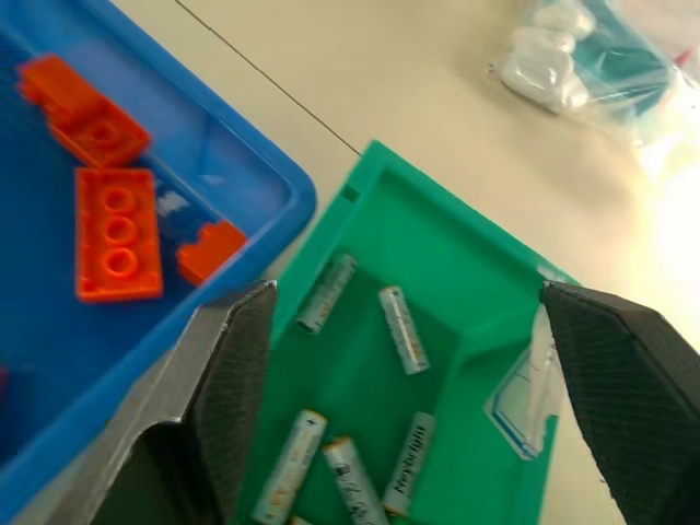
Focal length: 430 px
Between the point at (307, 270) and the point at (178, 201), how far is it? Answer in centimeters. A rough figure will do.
10 centimeters.
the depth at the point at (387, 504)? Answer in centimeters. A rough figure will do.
20 centimeters.
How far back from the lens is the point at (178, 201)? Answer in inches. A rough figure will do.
9 inches.
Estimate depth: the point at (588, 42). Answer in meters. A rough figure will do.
0.38 meters.
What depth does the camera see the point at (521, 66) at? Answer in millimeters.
360 millimeters.
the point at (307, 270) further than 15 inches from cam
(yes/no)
No.
